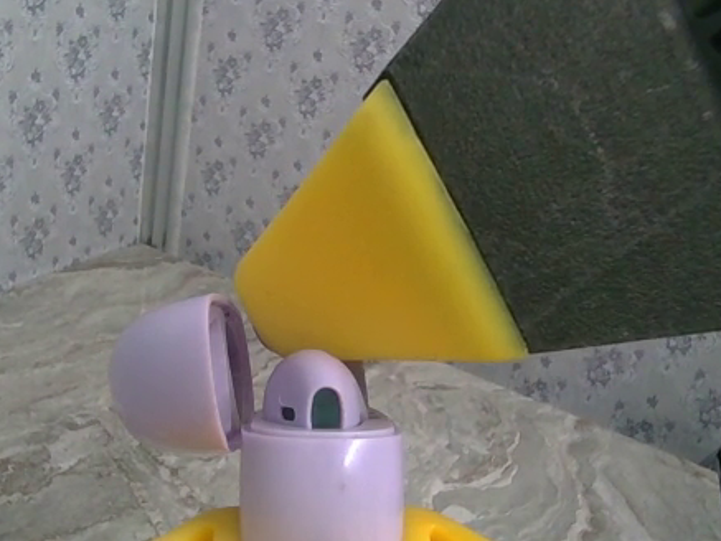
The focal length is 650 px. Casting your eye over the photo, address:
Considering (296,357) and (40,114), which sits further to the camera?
(40,114)

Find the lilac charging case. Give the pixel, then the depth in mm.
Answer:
(322,508), 69 mm

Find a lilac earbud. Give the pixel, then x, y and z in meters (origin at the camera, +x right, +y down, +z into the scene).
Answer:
(317, 393), at (-0.005, 0.014, 0.075)

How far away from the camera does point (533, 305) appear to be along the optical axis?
76mm

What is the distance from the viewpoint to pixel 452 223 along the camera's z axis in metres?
0.074

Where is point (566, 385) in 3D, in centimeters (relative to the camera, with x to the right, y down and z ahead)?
(23.2, 13.0, 74.3)

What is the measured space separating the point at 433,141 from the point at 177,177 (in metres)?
0.837

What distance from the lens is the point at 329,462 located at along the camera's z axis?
0.230ft

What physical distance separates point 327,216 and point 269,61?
0.744 m

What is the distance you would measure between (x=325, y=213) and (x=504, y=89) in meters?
0.025

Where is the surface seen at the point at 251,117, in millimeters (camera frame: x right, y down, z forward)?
(-136, -189, 807)

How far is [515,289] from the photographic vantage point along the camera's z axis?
7.5cm

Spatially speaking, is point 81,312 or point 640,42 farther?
point 81,312

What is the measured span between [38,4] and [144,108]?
7.94 inches

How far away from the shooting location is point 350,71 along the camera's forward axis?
745 millimetres

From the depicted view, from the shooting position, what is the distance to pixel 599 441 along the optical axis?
638mm

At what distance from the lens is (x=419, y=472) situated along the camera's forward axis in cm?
53.0

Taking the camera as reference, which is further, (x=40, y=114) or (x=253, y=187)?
(x=253, y=187)

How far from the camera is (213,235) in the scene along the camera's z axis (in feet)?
2.874
